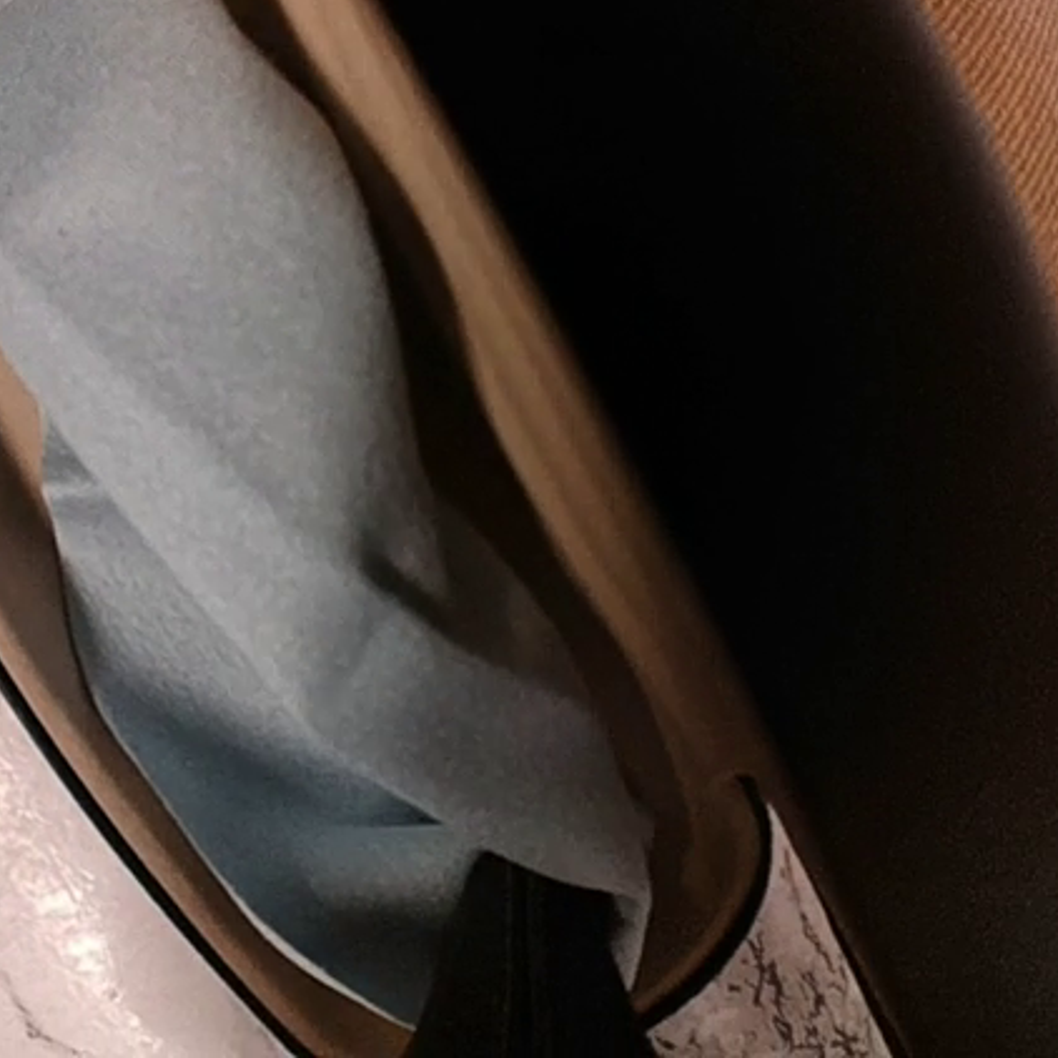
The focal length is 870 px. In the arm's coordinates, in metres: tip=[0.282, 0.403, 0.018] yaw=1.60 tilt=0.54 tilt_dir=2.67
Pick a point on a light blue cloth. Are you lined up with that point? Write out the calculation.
Light blue cloth: at (337, 683)
Going straight down, the gripper lands at: (507, 864)
Gap right in the picture ≈ -0.021 m
Gap up in the picture ≈ 0.031 m
Picture right, in the arm's axes = (cos(yaw), sin(yaw)) = (cos(1.60), sin(1.60)) = (-0.029, 1.000)
Picture up, in the arm's axes = (-sin(yaw), cos(yaw)) = (-1.000, -0.029)
Move = gap right × picture right + gap up × picture up = -0.021 × (-0.029, 1.000) + 0.031 × (-1.000, -0.029) = (-0.030, -0.022) m
Goal = tip + move = (0.282, 0.403) + (-0.030, -0.022) = (0.252, 0.381) m
Distance to move = √((-0.030)² + (-0.022)²) = 0.037 m
Lined up (within 0.02 m)? 0.037 ≥ 0.02, so no
